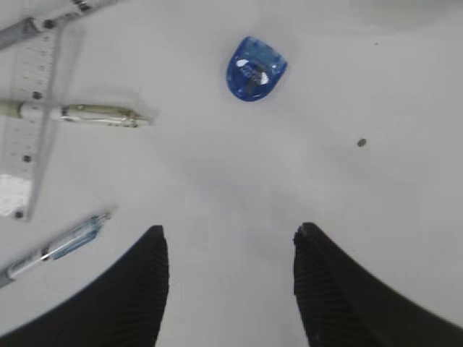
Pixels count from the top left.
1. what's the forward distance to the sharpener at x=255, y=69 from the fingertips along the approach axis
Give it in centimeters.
14.8 centimeters.
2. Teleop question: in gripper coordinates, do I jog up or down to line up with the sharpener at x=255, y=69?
Up.
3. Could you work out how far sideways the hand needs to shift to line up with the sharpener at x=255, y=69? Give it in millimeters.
Right: 21 millimeters.
